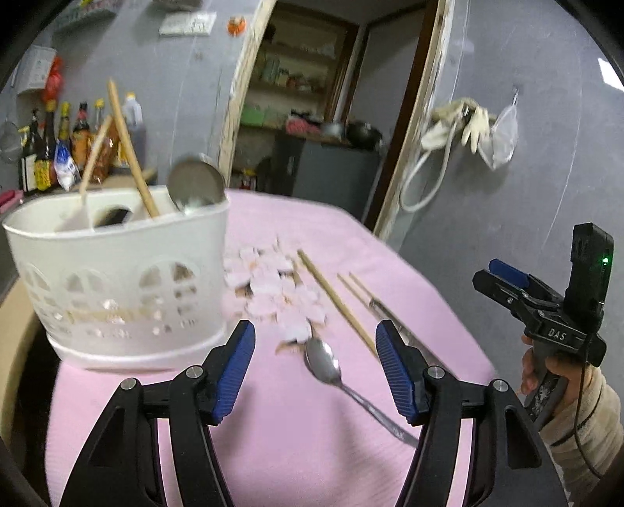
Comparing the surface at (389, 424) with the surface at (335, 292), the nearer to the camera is the surface at (389, 424).
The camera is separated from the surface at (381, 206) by 1046mm.
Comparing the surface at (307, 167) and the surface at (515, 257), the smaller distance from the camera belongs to the surface at (515, 257).
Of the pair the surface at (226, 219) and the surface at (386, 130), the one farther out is the surface at (386, 130).
